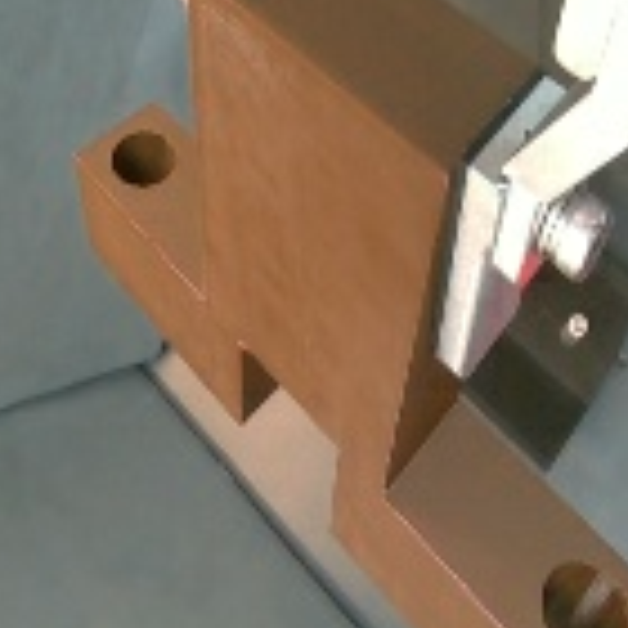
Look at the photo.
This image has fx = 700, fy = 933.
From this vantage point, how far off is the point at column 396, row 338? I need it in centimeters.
Around 12.7 cm.
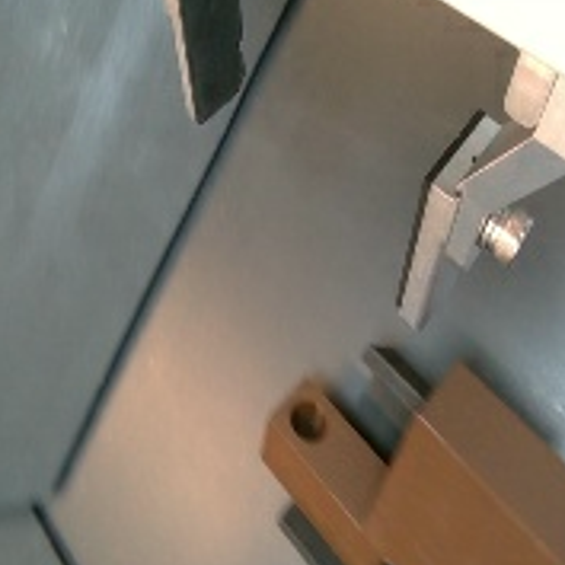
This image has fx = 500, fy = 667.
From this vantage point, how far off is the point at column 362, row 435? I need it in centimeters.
Around 27.3 cm.
